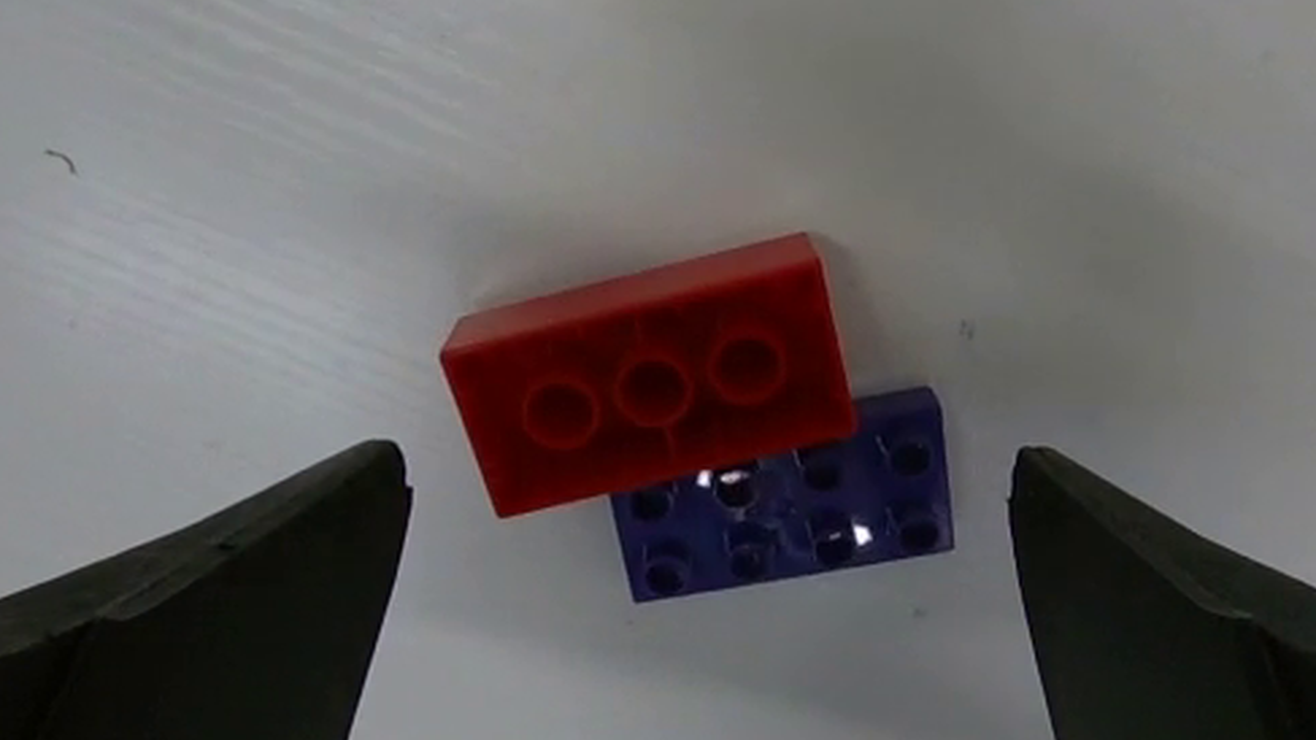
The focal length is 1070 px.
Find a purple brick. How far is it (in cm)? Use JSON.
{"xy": [790, 500], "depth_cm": 19.5}
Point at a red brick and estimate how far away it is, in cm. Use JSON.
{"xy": [647, 371], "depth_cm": 17.7}
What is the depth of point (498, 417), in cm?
17.5
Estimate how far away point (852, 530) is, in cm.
19.8
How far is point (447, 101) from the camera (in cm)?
17.7
